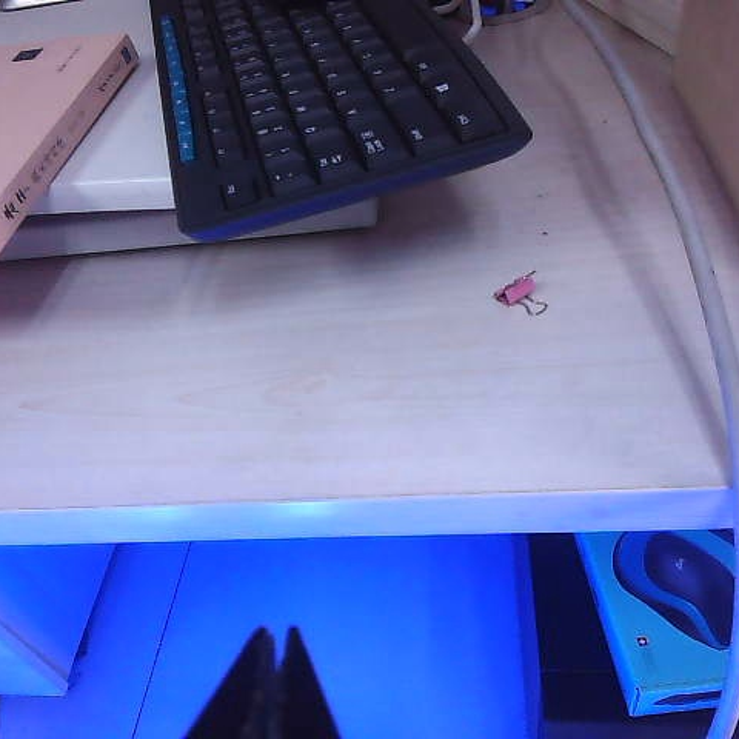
Pointing the TCP at the keyboard @ 305,108 means moving it in the image up.
